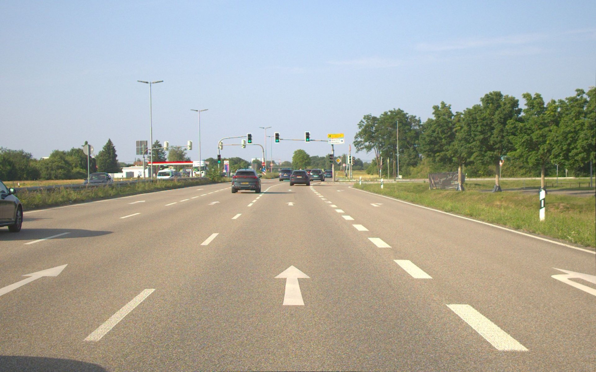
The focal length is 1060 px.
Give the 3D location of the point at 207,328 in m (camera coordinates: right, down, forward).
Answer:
(-0.84, 1.38, 10.10)

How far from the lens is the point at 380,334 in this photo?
9.69 meters

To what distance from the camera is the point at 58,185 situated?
1797 inches

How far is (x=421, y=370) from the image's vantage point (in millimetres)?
7985

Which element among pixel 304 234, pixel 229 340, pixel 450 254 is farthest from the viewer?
pixel 304 234

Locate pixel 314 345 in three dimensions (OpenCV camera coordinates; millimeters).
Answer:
(158, 1409, 9236)

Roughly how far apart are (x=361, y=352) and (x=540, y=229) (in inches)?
714

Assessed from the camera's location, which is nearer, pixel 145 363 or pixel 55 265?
pixel 145 363

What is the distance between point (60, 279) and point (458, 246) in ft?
30.6

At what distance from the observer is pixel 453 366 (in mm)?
8222

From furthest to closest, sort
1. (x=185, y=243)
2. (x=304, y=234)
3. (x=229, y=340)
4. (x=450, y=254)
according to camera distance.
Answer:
(x=304, y=234), (x=185, y=243), (x=450, y=254), (x=229, y=340)

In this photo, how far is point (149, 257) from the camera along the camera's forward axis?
17.9 metres

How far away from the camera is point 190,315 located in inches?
430

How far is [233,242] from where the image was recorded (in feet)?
70.8

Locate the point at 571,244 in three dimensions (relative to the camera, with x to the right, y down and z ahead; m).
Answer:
(5.70, 1.28, 21.99)

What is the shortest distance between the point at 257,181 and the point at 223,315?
5803 centimetres

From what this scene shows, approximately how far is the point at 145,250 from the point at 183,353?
10.9m

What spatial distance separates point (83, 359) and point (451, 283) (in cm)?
698

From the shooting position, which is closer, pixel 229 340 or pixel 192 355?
pixel 192 355

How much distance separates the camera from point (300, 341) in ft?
30.7

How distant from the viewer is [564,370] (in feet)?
26.7

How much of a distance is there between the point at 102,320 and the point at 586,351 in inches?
183

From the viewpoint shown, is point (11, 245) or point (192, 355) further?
point (11, 245)
